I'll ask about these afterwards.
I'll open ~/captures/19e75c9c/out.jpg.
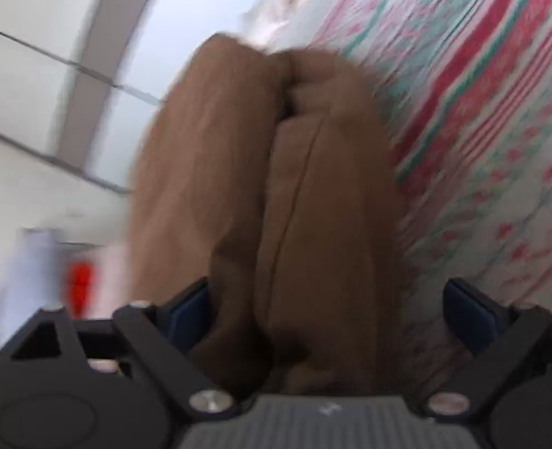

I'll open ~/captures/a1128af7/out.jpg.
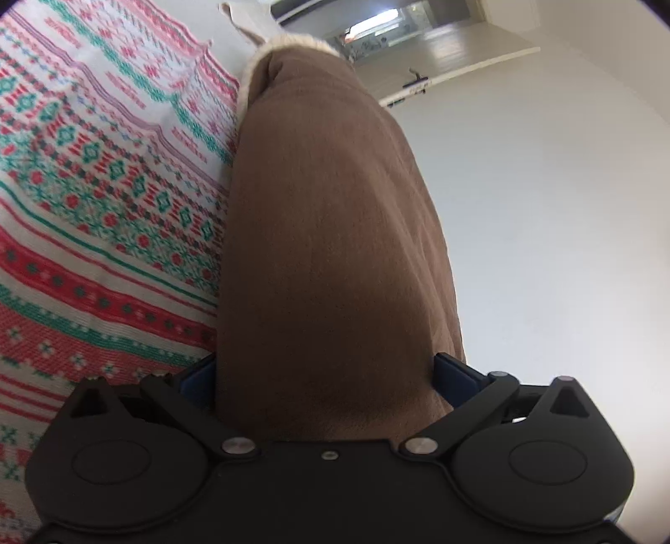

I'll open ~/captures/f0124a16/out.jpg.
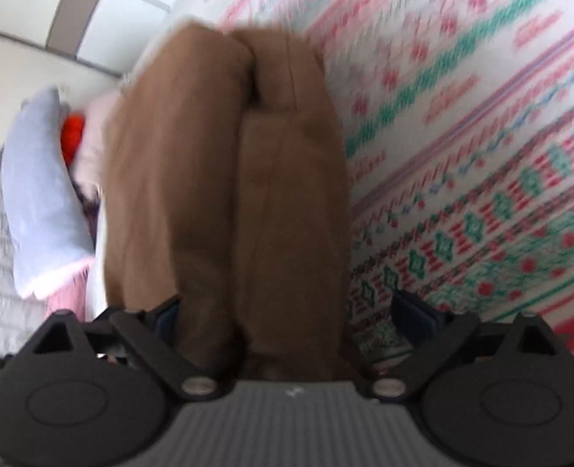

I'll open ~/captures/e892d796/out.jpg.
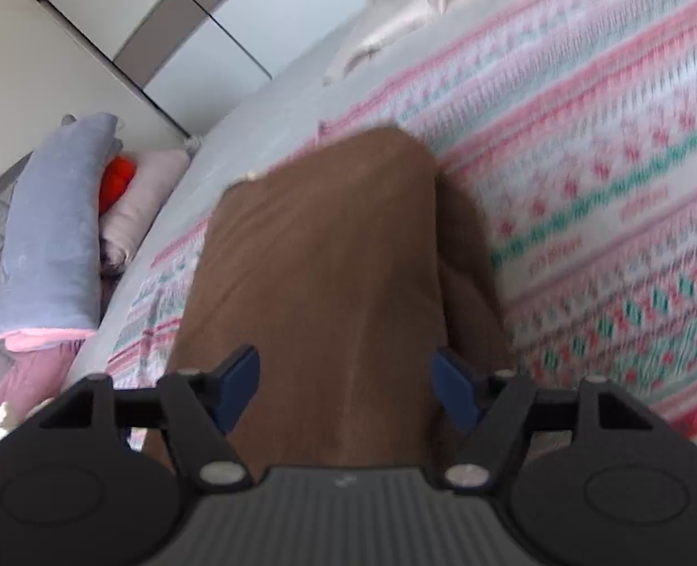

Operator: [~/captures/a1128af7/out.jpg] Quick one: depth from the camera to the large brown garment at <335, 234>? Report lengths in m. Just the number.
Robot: 0.114
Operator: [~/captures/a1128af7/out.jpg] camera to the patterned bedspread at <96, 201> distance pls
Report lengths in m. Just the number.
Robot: 0.094
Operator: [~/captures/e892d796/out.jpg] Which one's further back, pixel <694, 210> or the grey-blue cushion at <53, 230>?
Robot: grey-blue cushion at <53, 230>
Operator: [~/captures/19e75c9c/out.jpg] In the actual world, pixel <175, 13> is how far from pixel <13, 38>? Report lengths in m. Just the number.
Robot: 1.006
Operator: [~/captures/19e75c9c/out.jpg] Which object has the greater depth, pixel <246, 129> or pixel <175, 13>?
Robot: pixel <175, 13>
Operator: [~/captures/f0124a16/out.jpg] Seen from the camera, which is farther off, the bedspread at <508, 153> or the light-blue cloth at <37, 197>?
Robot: light-blue cloth
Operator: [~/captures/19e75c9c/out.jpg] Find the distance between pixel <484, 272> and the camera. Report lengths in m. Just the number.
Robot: 0.134
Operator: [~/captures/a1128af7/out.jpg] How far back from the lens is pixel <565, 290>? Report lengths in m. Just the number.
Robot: 0.987
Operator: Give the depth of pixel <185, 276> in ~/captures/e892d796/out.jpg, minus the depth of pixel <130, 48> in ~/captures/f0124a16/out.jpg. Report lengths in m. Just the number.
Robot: -1.202
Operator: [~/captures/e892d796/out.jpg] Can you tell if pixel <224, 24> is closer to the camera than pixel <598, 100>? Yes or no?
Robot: no
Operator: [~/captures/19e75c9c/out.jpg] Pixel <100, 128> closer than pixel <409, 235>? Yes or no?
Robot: no
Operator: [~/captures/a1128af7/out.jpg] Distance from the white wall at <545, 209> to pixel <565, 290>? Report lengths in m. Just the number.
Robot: 0.386
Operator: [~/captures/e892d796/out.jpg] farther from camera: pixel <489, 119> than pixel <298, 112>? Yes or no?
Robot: no
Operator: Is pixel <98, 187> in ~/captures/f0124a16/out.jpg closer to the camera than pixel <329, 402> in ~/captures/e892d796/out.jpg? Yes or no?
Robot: no
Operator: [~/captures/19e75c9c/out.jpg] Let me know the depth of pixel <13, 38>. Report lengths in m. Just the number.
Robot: 1.774
